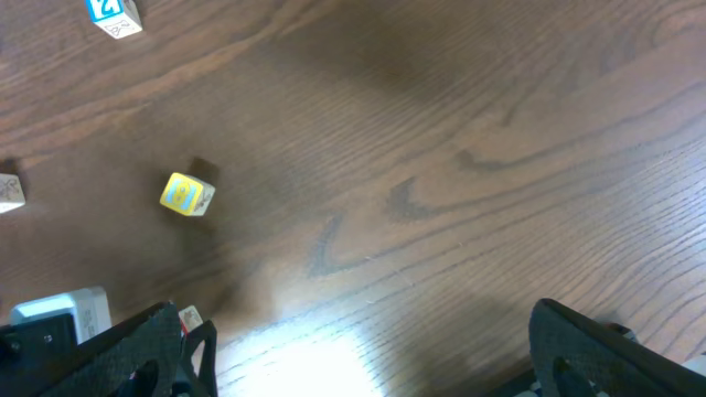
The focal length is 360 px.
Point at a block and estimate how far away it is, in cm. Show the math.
Position in the image: (188, 194)
Edges: (167, 186), (208, 205)
Span in the image = sqrt((208 - 167)^2 + (205 - 186)^2) = 45 px
Real span ≈ 3.8 cm
Depth = focal length * real span / span in the image = 360 * 3.8 / 45 = 30.4 cm
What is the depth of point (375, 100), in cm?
34.1
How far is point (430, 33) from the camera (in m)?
0.344
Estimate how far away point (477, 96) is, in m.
0.340
